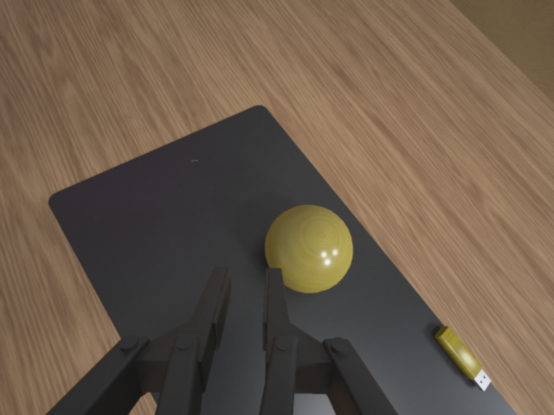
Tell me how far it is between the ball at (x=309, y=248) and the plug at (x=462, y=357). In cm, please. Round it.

17

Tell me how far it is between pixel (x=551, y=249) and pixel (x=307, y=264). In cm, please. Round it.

31

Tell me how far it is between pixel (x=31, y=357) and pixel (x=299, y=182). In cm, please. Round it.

24

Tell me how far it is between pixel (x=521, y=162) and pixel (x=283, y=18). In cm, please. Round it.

36

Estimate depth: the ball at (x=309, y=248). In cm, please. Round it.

18

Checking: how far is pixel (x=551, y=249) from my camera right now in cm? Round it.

31

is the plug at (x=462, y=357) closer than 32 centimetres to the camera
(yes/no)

yes

